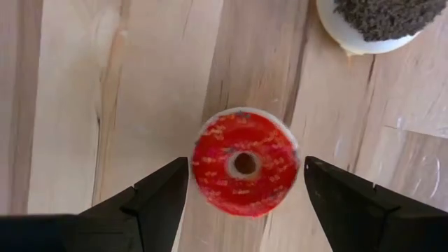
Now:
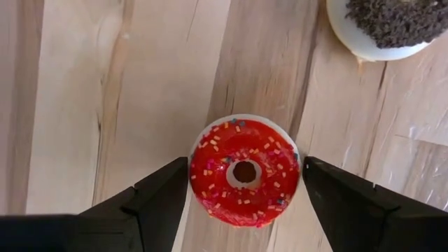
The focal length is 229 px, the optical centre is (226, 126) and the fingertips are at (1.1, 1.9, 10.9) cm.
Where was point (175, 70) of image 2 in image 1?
[171, 66]
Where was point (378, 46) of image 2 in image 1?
[365, 40]
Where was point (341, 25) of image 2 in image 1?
[330, 20]
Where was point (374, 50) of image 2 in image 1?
[361, 44]
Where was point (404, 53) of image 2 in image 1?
[391, 46]
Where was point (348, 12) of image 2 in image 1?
[336, 7]
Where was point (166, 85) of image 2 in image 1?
[163, 81]
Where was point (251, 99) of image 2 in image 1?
[245, 94]
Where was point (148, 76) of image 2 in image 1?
[146, 72]
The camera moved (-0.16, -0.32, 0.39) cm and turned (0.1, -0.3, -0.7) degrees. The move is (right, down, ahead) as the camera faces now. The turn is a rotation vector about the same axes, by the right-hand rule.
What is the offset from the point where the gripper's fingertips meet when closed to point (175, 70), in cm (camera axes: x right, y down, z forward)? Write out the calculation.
Same point in image 1: (171, 66)
Lens distortion: small
Without the rotation = (171, 66) rotated by (-0.1, 0.3, 0.7) degrees = (173, 66)
Parallax in y = 66 − 70 = -4 px, too small to triangulate
Estimated depth ≈ 11.5 cm
Right of the camera = (x − centre x) × depth / focal length = (175 − 226) × 11.5 / 229 = -2.6 cm
Down from the camera = (y − centre y) × depth / focal length = (70 − 126) × 11.5 / 229 = -2.8 cm
From the fingertips = (right, down, depth) − fingertips = (-2.6, -2.8, 11.5) − (1.1, 1.9, 10.9) = (-3.7, -4.7, 0.6) cm
Between the fingers? no
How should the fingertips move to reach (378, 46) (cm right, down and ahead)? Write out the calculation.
Same point in image 1: (365, 40)
Lens distortion: small
Without the rotation = (365, 40) rotated by (-0.1, 0.3, 0.7) degrees = (368, 42)
Parallax in x = 368 − 378 = -10 px
Pixels from centre = 368 − 226 = 142 px
Depth = (focal length × move right − pixels from centre × move ahead) / parallax = (229 × (-0.16) − 142 × 0.39) / (-10) = (-36.64 − 55.38) / (-10) = -92.02 / (-10) = 9.2 cm
Right of the camera = (x − centre x) × depth / focal length = (378 − 226) × 9.2 / 229 = 6.1 cm
Down from the camera = (y − centre y) × depth / focal length = (46 − 126) × 9.2 / 229 = -3.2 cm
From the fingertips = (right, down, depth) − fingertips = (6.1, -3.2, 9.2) − (1.1, 1.9, 10.9) = (5.0, -5.1, -1.7) cm
Between the fingers? no
